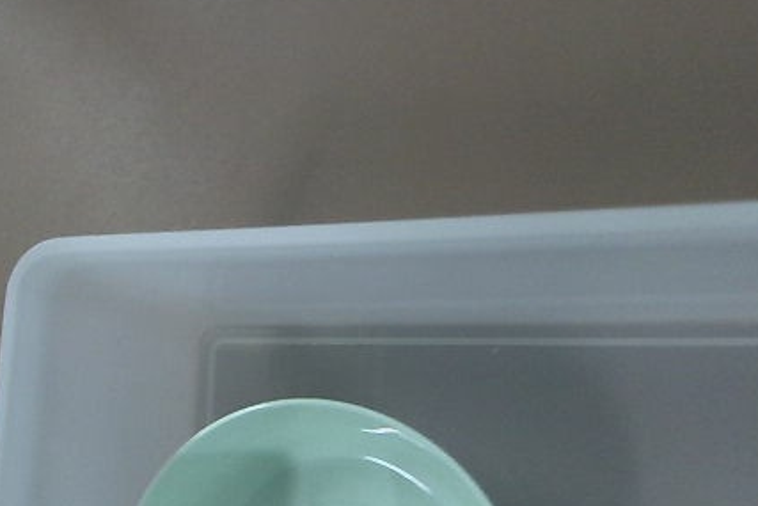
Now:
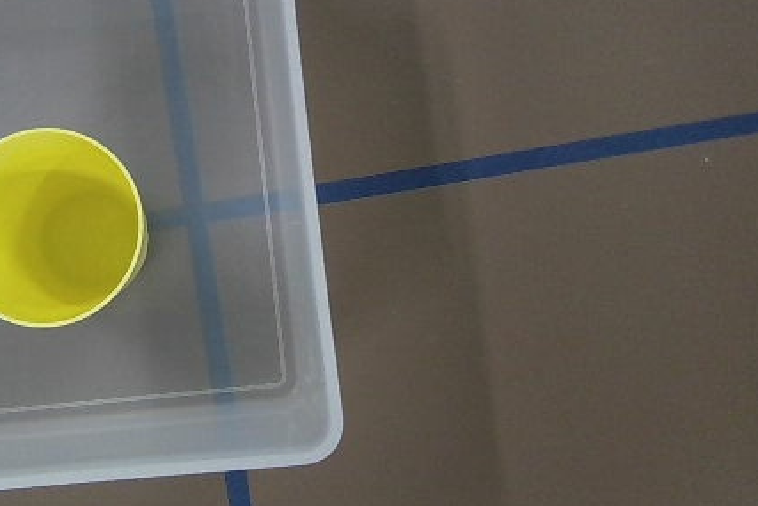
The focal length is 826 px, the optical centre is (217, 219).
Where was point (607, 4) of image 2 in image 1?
out of view
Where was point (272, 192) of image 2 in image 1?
out of view
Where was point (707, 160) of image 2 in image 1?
out of view
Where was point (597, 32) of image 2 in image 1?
out of view
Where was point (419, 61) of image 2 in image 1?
out of view
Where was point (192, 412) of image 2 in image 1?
out of view
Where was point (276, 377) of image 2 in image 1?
out of view
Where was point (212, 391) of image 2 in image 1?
out of view
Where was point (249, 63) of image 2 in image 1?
out of view
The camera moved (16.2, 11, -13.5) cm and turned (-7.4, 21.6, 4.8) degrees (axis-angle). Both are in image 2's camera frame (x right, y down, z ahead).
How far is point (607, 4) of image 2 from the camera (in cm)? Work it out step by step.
In image 1: out of view, so can't triangulate
Depth by eye ≈ 39.7 cm
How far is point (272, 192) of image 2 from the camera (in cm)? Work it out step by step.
In image 1: out of view, so can't triangulate
Depth by eye ≈ 39.7 cm
